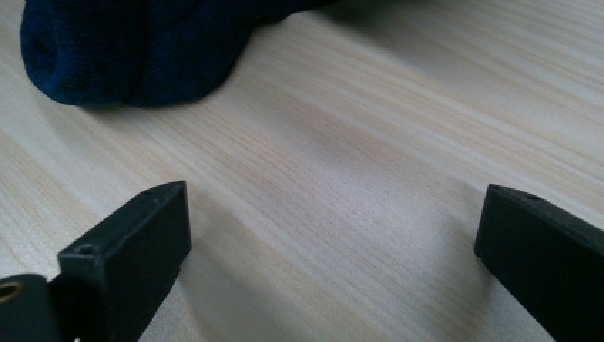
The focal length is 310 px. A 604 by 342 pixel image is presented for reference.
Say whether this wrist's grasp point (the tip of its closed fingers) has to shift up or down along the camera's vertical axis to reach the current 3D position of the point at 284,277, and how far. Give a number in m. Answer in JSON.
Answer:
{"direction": "down", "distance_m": 0.026}

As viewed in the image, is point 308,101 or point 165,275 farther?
point 308,101

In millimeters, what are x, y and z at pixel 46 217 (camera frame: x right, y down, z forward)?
(-87, 16, 104)

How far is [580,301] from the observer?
5.9 cm

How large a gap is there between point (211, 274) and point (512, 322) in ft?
0.299

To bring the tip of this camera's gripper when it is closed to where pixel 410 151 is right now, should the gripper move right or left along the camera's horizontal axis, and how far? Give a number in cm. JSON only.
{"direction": "right", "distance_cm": 3.2}

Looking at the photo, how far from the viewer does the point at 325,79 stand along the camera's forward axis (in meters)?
0.131

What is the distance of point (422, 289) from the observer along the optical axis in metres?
0.094

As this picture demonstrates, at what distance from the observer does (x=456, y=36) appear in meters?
0.143

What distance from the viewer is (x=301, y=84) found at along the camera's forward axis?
5.12 inches

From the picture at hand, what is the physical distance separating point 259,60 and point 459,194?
0.319 feet

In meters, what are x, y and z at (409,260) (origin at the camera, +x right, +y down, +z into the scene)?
(0.034, 0.028, 0.098)

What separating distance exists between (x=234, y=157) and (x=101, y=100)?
54 millimetres

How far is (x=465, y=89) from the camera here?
12.9cm

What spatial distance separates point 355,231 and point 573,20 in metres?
0.153

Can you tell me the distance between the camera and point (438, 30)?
0.145 meters

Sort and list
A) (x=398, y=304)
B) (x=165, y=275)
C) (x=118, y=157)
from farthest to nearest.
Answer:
(x=118, y=157) > (x=398, y=304) > (x=165, y=275)

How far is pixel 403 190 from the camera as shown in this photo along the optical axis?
109 mm

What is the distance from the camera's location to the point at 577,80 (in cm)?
13.2

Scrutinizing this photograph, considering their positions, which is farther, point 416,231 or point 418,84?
point 418,84

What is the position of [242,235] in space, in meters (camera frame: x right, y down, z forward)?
(-0.019, 0.021, 0.102)

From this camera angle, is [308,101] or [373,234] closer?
[373,234]

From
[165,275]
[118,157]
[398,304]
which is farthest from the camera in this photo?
[118,157]

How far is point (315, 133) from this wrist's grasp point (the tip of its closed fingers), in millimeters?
22

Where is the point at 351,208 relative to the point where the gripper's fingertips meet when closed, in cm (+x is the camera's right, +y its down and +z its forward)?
(0.8, 0.6, -0.7)

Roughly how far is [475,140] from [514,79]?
40 mm

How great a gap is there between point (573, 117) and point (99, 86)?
182 mm
